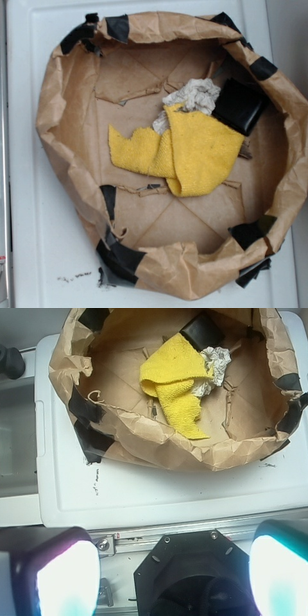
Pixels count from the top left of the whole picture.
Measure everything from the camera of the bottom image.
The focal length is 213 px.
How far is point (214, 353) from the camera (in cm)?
27.9
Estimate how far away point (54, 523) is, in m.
0.307
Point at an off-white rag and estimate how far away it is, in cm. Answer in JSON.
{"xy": [210, 369], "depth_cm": 27.6}
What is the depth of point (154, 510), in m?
0.305
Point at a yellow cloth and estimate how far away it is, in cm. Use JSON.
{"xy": [176, 384], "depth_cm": 27.2}
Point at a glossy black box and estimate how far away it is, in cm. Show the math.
Position in the image: (203, 330)
Edges: (190, 320), (214, 346)
Span in pixels = sqrt((214 - 190)^2 + (346 - 320)^2) = 35 px
True span: about 4.9 cm
Depth = focal length * true span / span in pixels = 213 * 4.9 / 35 = 29.8 cm
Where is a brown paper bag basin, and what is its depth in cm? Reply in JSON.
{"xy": [159, 440], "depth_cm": 18.8}
